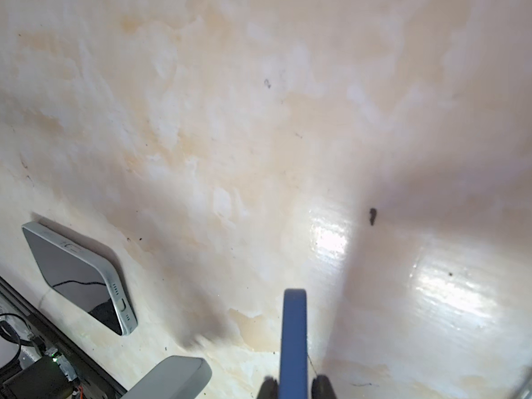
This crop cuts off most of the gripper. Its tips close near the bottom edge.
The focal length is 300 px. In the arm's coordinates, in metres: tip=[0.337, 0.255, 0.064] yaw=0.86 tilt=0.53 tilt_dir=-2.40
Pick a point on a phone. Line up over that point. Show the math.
Phone: pixel (78, 272)
Spot straight below the gripper: (358, 301)
Error right in the image ≈ -0.246 m
Error up in the image ≈ -0.057 m (measured in the arm's xy plane; from this camera angle, the point appears above the landing spot)
Image right, in the arm's axes = (cos(yaw), sin(yaw)) = (cos(0.86), sin(0.86)) = (0.652, 0.758)
Image up, in the arm's axes = (-sin(yaw), cos(yaw)) = (-0.758, 0.652)
Move = error right * image right + error up * image up = -0.246 * (0.652, 0.758) + (-0.057) * (-0.758, 0.652) = (-0.117, -0.224) m
New position = tip + move = (0.337, 0.255) + (-0.117, -0.224) = (0.220, 0.031) m
Length of the move = sqrt((-0.117)^2 + (-0.224)^2) = 0.253 m
Lined up before the move (within 0.02 m)? 0.253 >= 0.02, so no
